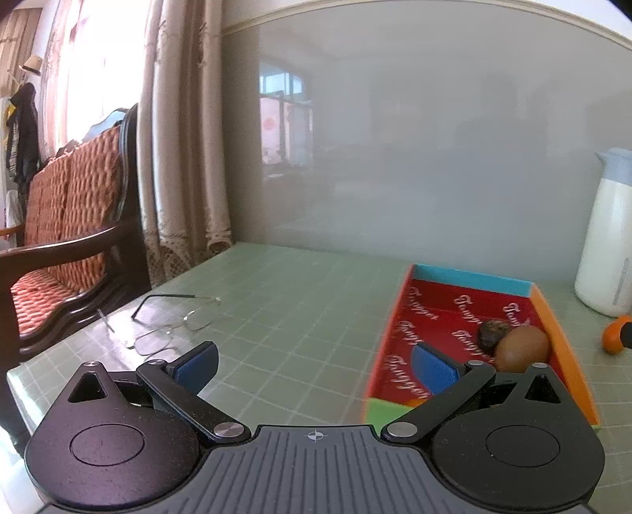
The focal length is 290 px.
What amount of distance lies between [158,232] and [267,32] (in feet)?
1.709

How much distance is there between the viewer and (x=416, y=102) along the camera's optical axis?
44.9cm

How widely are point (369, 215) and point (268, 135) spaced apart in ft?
0.924

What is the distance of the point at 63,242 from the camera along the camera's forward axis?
456mm

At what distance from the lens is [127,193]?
0.637 m

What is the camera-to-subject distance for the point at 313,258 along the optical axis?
544mm

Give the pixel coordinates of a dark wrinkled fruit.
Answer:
[492, 332]

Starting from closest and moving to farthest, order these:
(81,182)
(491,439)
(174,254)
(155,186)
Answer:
(491,439)
(155,186)
(174,254)
(81,182)

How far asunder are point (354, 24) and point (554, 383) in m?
0.640

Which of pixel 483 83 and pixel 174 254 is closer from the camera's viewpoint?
pixel 483 83

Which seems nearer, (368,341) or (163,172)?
(368,341)

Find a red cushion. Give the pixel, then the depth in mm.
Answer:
(89, 188), 684 mm

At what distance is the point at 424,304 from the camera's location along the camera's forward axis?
36.9 cm

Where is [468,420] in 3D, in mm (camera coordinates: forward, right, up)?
(60, 38, -37)

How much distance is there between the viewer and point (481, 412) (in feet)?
0.204

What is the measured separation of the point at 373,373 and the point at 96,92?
1595mm

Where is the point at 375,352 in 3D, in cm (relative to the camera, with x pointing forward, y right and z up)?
(29.3, 6.2, -8.1)

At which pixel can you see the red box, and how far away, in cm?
[427,312], 35.8 cm

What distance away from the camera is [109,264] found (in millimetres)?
648

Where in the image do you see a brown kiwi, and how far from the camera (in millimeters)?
[520, 347], 219 millimeters

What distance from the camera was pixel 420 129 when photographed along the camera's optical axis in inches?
18.32
